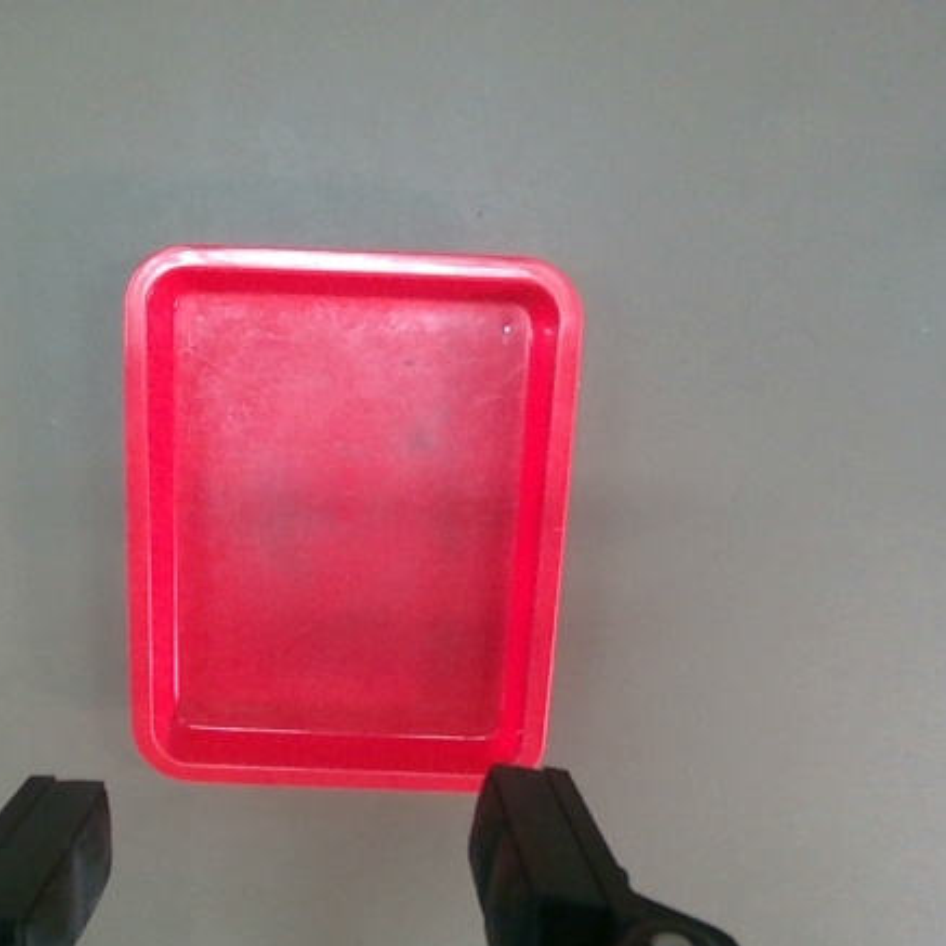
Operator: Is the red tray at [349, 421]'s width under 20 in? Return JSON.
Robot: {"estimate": true}
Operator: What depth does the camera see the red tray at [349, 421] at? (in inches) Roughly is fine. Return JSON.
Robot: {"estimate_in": 21}
